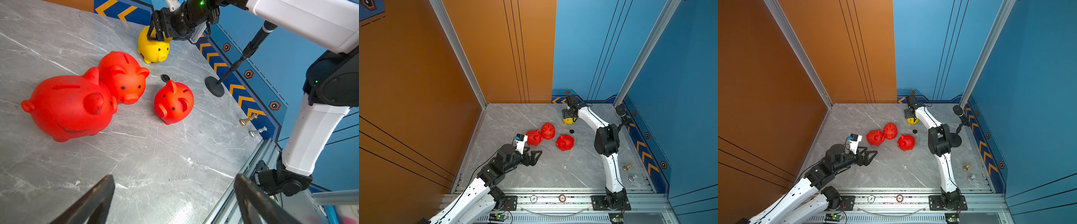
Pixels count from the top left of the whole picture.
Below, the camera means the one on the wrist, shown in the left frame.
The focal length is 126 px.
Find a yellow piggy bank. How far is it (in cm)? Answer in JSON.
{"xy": [153, 48], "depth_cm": 40.8}
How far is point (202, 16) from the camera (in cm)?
28.3
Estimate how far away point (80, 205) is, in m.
0.063
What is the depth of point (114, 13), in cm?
51.4
